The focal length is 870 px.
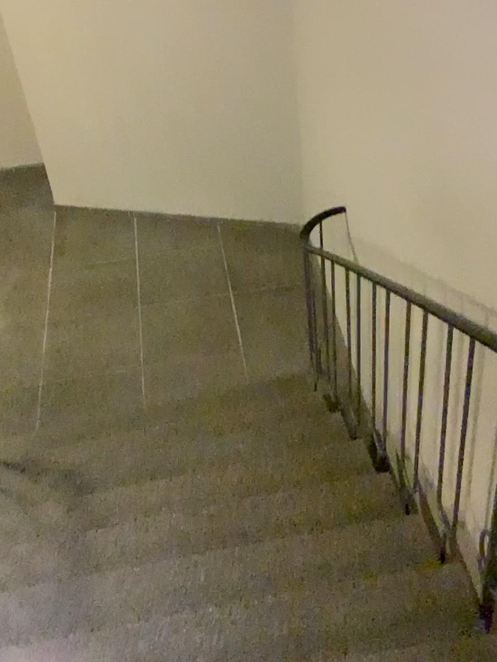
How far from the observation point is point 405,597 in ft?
8.34

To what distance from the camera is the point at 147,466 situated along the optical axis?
3.78m

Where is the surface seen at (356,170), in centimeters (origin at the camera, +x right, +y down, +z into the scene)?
(47, -69, 371)

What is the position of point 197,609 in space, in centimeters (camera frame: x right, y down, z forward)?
(-15, 80, 258)

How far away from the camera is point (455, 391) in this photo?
2.56 metres

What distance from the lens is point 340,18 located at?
3539 mm

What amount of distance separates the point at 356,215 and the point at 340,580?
5.66ft

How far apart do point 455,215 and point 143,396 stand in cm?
258

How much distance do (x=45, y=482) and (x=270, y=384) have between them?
135 centimetres

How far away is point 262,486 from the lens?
11.2 feet

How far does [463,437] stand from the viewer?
254 cm

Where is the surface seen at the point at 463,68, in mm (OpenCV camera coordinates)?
(554, -675, 2196)

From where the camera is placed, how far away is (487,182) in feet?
7.10

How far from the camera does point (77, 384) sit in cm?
496

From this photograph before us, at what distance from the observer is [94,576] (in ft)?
9.48
